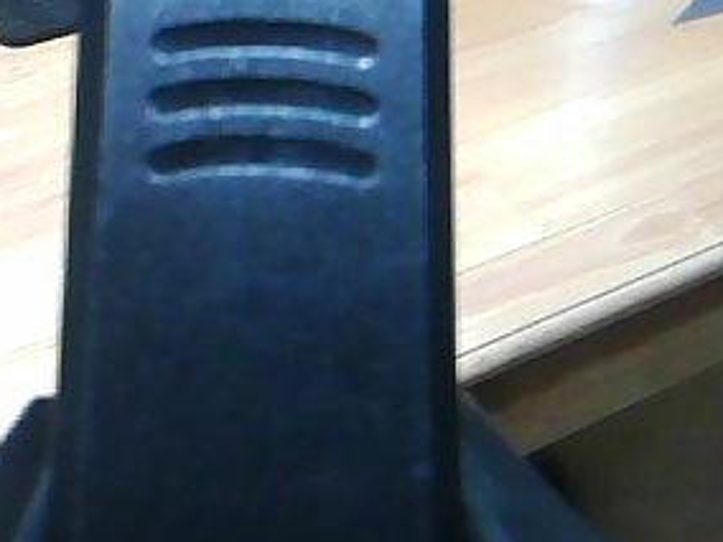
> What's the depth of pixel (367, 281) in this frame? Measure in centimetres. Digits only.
9.8
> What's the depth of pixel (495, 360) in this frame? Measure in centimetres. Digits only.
53.7
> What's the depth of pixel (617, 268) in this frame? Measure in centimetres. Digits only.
57.1
